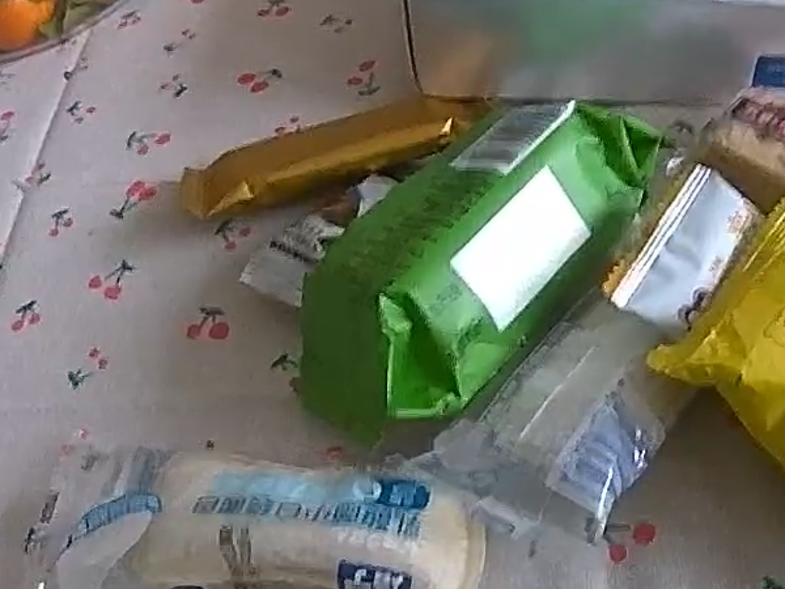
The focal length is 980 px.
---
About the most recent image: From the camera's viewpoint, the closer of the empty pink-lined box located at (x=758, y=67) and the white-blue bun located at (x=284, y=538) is the white-blue bun.
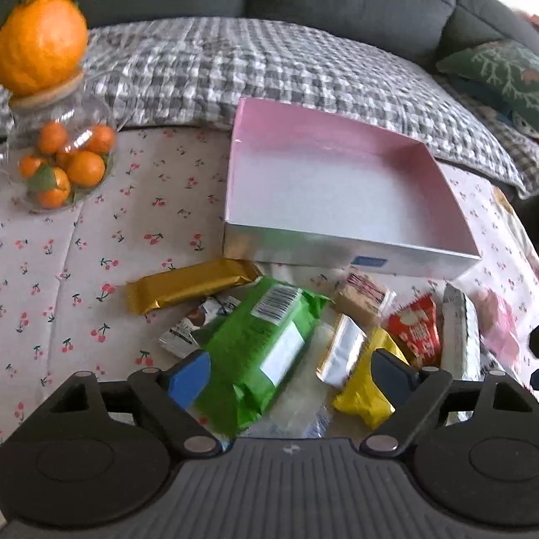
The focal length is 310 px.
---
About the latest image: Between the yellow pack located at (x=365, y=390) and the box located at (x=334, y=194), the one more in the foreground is the yellow pack.
